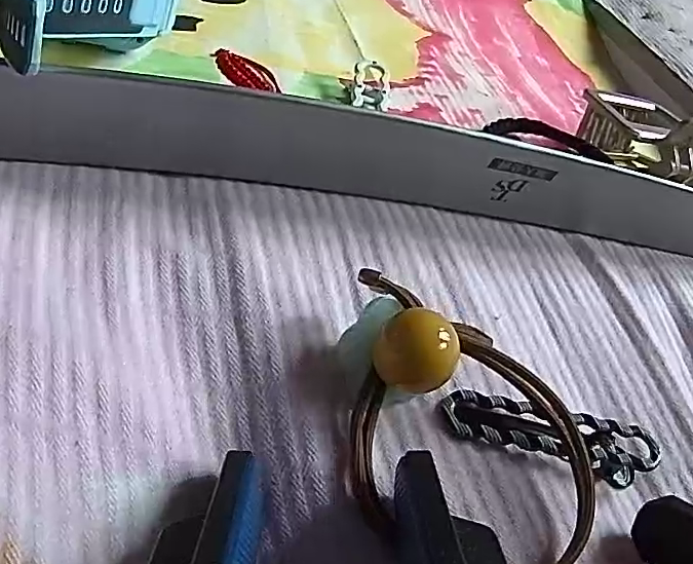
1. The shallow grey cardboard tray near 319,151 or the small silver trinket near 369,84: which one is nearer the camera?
The shallow grey cardboard tray is closest.
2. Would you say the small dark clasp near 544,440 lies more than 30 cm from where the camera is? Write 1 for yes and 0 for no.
0
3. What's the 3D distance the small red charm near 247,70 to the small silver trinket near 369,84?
Just about 5.2 cm.
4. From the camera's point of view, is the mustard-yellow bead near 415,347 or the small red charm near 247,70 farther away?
The small red charm.
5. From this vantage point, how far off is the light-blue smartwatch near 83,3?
The light-blue smartwatch near 83,3 sits about 15.1 cm away.
